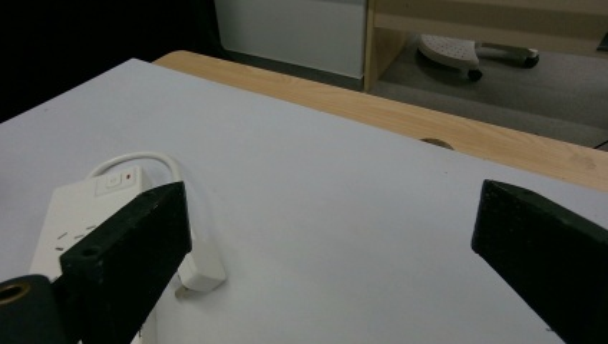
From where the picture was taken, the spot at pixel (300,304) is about 9.2 inches away.
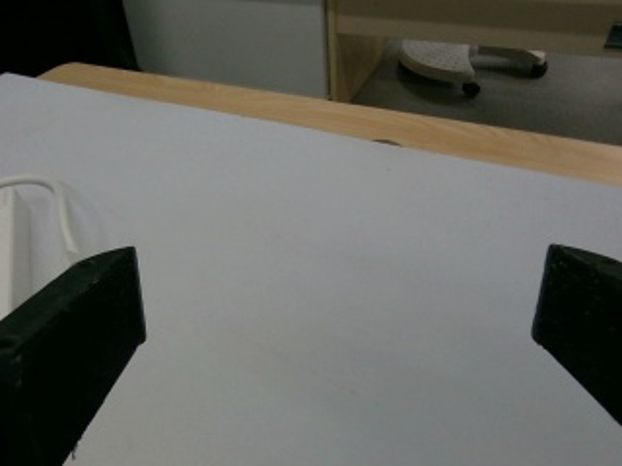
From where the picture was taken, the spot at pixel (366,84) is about 70.3 inches away.
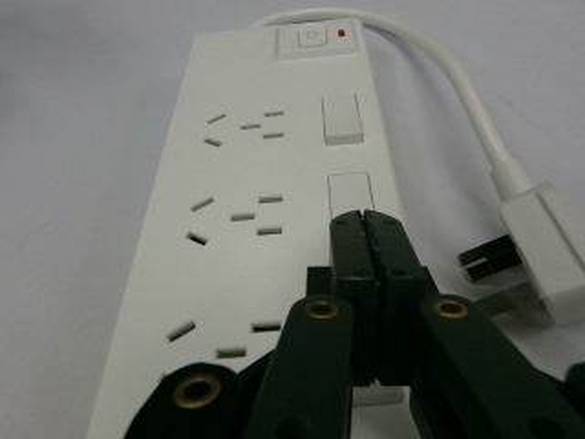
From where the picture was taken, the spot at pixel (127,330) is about 4.4 inches away.
